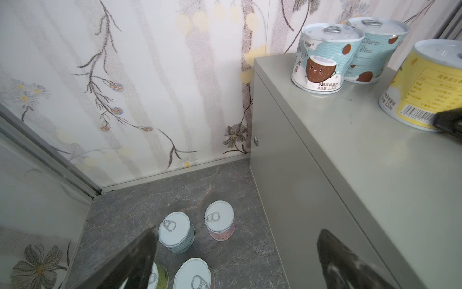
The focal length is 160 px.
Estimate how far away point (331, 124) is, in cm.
18.5
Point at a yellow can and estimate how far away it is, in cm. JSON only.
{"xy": [424, 90], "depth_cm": 16.6}
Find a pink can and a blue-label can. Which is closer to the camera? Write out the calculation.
Pink can: pixel (220, 223), depth ≈ 39.5 cm
Blue-label can: pixel (385, 32), depth ≈ 20.5 cm
Depths: 20.5 < 39.5
Closer: blue-label can
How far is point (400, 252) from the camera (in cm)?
10.2
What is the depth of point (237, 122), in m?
0.55
